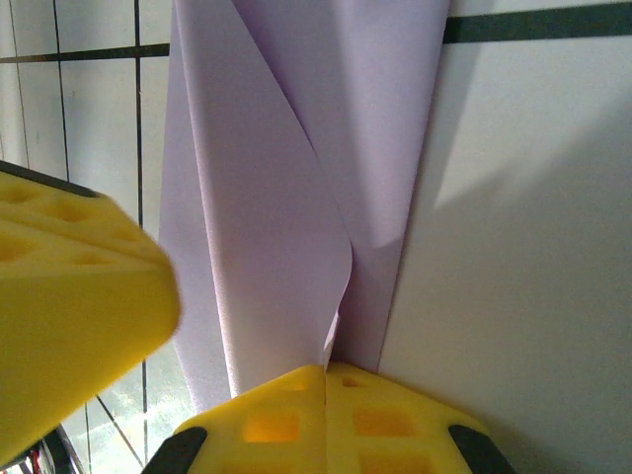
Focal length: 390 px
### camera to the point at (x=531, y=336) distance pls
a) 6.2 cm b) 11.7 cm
a

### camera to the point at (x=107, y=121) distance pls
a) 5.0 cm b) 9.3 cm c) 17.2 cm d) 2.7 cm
c

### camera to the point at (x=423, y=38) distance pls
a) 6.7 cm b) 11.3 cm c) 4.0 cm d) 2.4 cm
a

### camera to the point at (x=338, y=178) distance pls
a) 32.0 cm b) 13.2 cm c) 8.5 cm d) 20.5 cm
c

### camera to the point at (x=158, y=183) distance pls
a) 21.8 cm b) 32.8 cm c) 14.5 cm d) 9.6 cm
c

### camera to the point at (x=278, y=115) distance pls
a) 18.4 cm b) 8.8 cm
b

